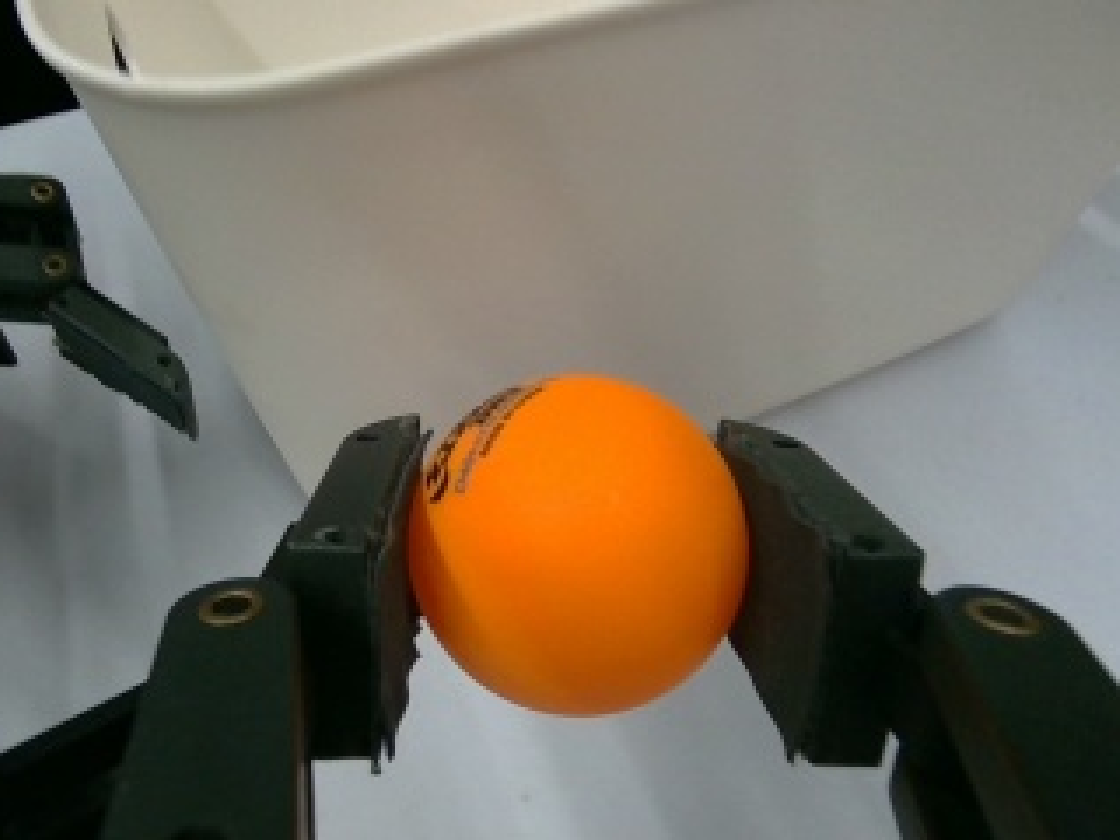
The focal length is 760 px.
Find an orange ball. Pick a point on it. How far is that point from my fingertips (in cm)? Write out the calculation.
Where the fingertips would meet: at (552, 464), depth ≈ 11.2 cm
Orange ball: at (579, 547), depth ≈ 7.6 cm
Forward = object depth − fingertip depth = 7.6 − 11.2 = -3.6 cm
Right of the fingertips ≈ 0.0 cm
Down from the fingertips ≈ 0.6 cm
Distance = √(forward² + right² + down²) = √((-3.6)² + 0.0² + 0.6²) = 3.6 cm
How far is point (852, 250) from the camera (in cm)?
17.7
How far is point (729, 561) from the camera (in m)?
0.082
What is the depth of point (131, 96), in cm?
9.4
